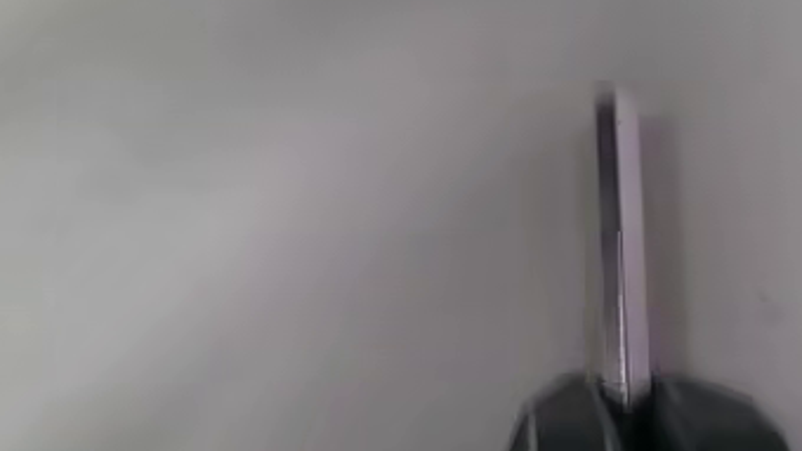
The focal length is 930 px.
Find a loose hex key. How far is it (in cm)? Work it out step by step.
Location: (614, 251)
Opposite edges: (613, 88), (631, 399)
Size in pixels = sqrt((631 - 613)**2 + (399 - 88)**2) = 312 px
Physical size ~ 3.5 cm
Depth = focal length * physical size / size in pixels = 930 * 3.5 / 312 = 10.4 cm
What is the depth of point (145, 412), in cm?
9.8
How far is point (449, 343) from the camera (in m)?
0.099
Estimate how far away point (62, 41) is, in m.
0.106
